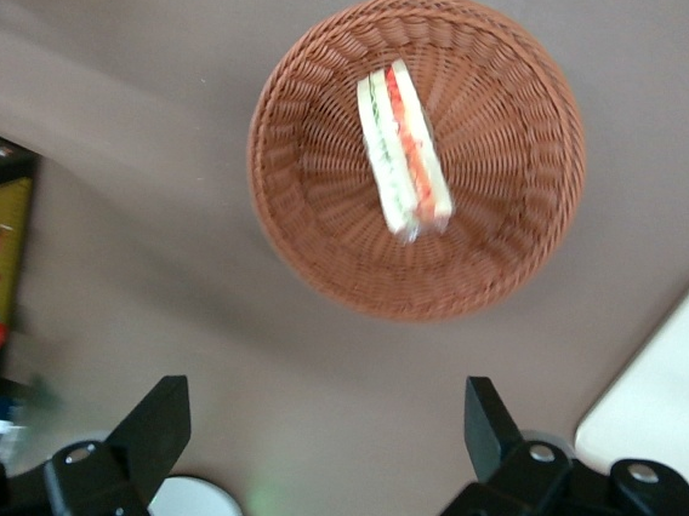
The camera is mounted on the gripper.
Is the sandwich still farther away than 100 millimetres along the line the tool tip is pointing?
yes
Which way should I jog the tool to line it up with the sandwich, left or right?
right
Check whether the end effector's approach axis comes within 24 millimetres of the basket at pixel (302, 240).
no
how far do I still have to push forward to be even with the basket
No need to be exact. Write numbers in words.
three hundred nine millimetres
